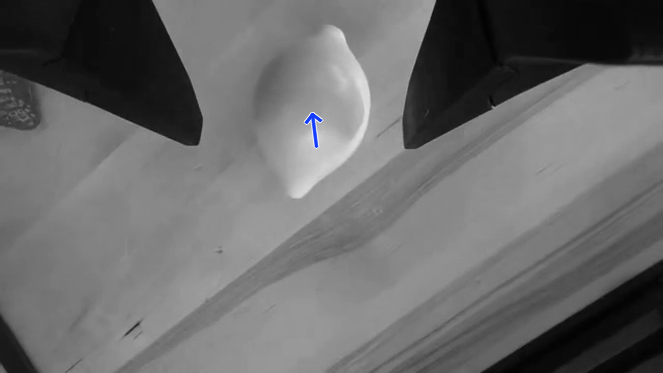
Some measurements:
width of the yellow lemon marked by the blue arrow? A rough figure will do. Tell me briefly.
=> Probably around 5 cm.
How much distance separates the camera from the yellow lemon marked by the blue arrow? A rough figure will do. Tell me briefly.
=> Somewhere near 11 cm.
